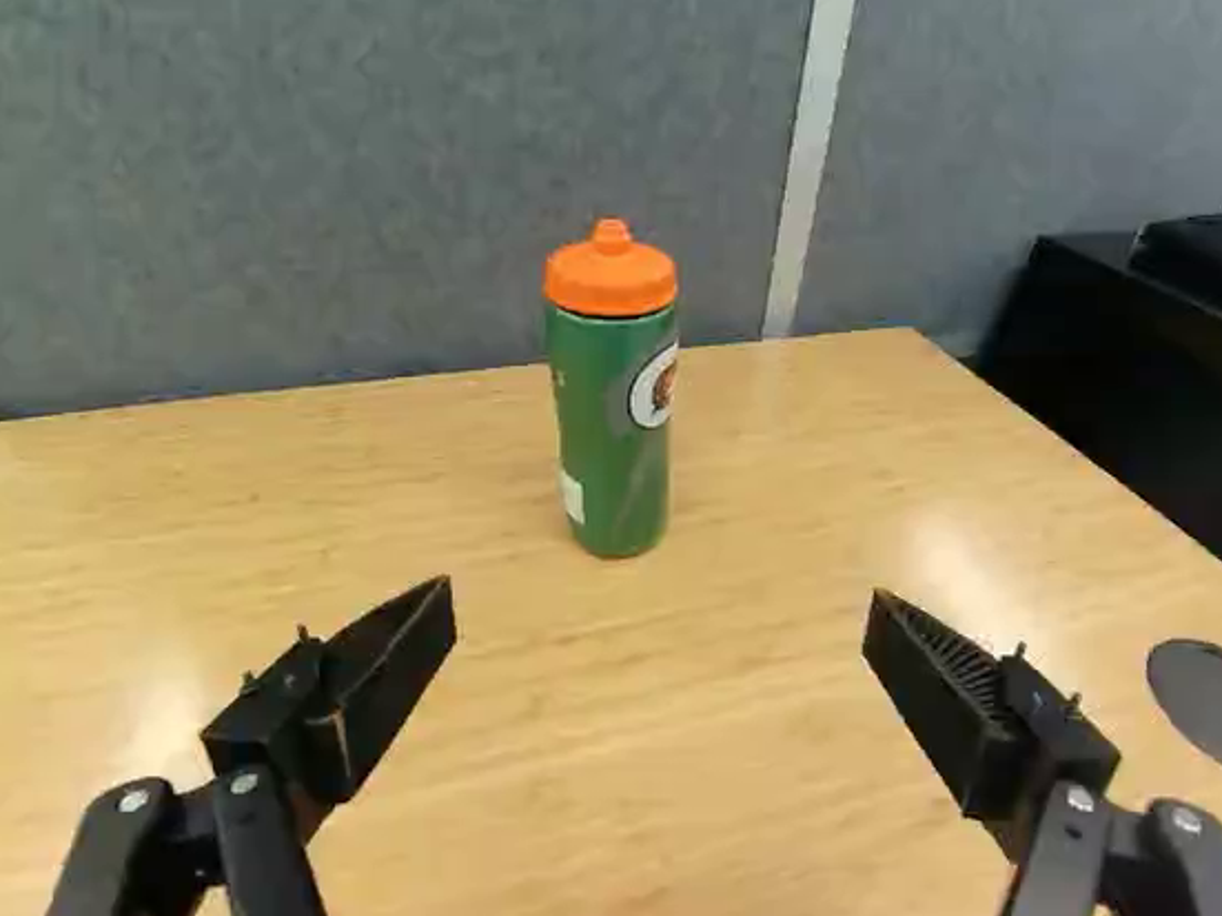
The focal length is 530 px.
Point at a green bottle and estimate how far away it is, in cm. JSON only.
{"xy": [595, 442], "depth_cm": 30.8}
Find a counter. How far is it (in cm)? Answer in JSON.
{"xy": [817, 812], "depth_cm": 25.6}
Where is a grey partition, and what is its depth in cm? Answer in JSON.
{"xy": [373, 171], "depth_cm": 45.8}
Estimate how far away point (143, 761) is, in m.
0.261
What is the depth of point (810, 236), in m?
0.602
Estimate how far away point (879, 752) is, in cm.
27.9
